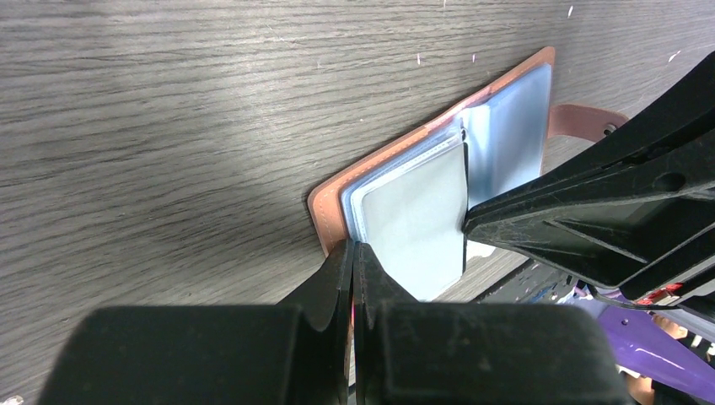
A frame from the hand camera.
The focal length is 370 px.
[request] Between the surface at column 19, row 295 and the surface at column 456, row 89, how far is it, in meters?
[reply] 0.162
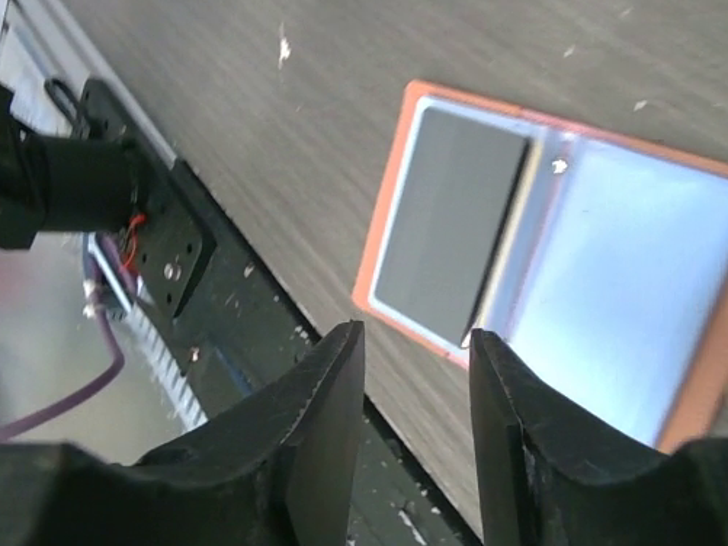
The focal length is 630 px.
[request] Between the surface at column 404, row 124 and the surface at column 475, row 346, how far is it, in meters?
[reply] 0.164
